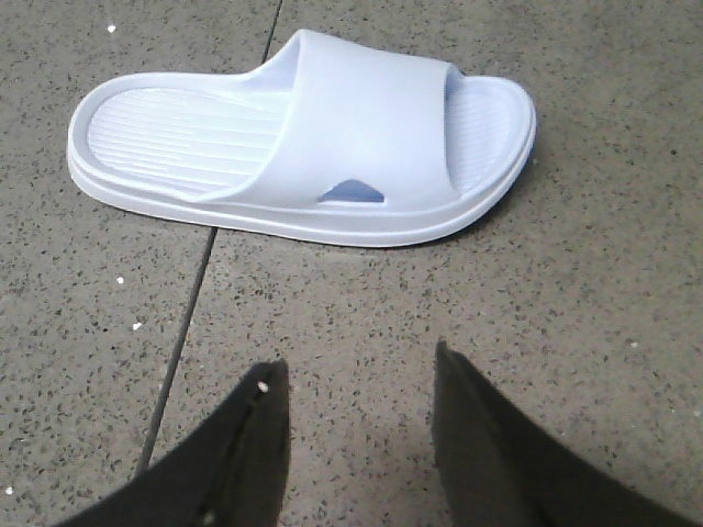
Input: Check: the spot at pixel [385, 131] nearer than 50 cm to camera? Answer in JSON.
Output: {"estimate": true}
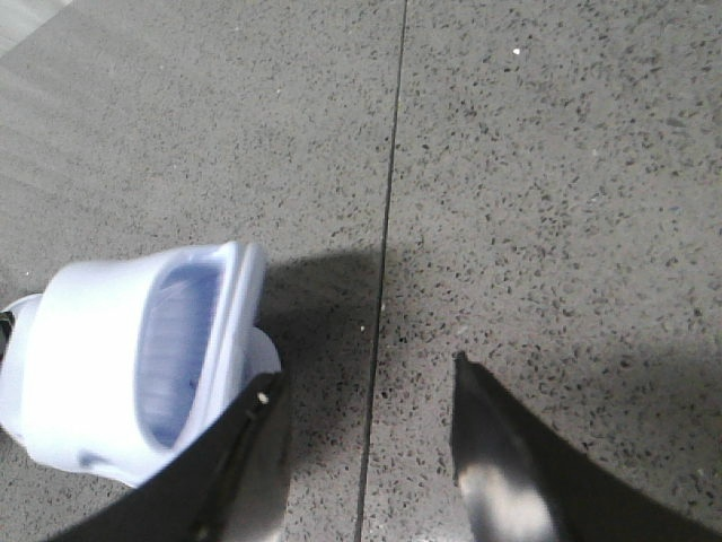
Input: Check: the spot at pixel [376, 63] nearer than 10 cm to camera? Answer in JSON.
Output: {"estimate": false}
